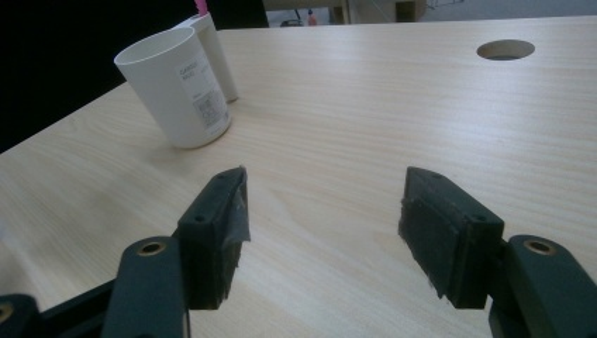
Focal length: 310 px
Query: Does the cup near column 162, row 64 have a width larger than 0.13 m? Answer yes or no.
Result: No.
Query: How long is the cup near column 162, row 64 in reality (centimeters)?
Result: 11.5 cm.
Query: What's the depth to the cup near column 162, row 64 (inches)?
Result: 9.9 in.
